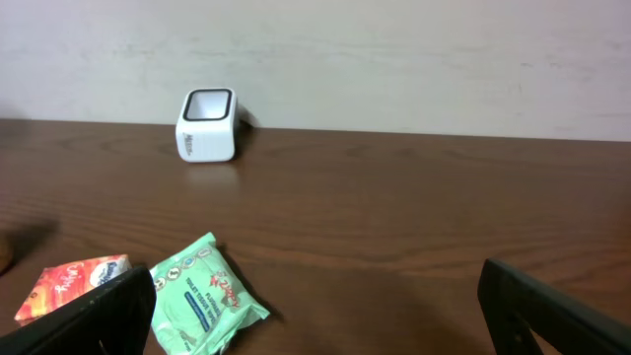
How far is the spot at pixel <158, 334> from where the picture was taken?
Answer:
9.4 inches
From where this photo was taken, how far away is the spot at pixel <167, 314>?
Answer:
9.8 inches
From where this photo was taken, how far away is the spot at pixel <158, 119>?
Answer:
25.5 inches
